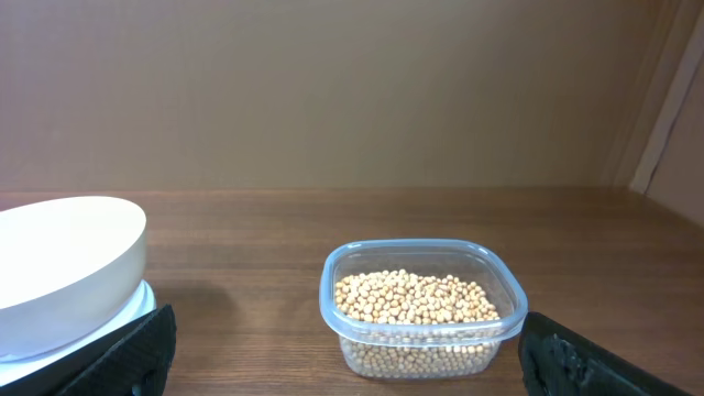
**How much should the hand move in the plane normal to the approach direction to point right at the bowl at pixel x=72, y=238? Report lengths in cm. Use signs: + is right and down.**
(-28.0, 11.4)

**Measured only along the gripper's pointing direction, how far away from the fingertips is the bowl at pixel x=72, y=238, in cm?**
23.3

